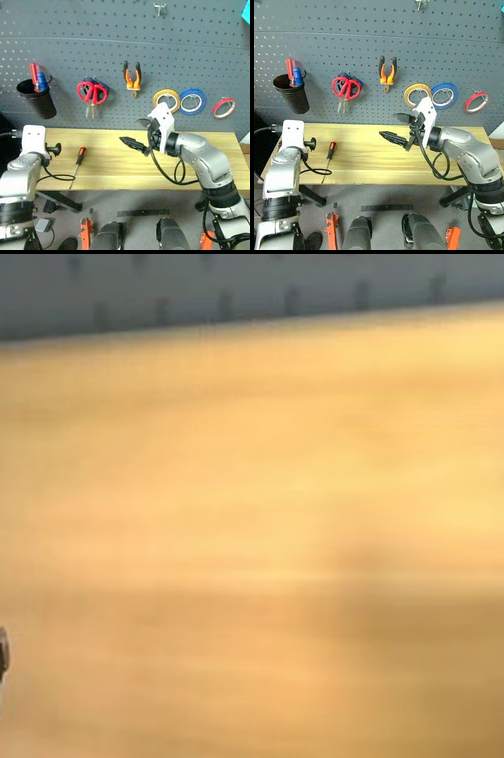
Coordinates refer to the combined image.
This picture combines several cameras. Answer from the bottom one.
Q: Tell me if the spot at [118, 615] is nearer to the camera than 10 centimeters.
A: Nope.
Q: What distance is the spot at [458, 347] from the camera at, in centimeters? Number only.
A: 29.9
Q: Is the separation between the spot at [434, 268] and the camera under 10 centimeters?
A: Nope.
